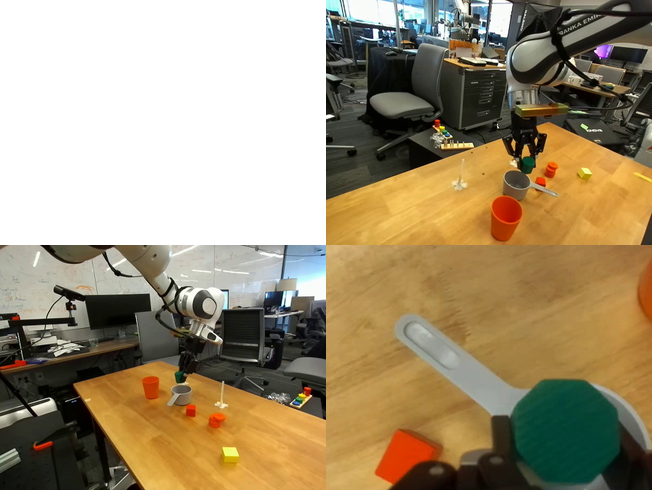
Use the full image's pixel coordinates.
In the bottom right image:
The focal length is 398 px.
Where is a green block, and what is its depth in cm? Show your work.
Pixel: (565, 432)
Endpoints: (530, 467), (603, 394)
Span in pixels = √((603 − 530)² + (467 − 394)²) = 103 px
Physical span ≈ 4.0 cm
Depth = focal length × physical span / span in pixels = 398 × 4.0 / 103 = 15.5 cm
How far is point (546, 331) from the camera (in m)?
0.286
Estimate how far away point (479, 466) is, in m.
0.123
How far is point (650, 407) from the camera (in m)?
0.276
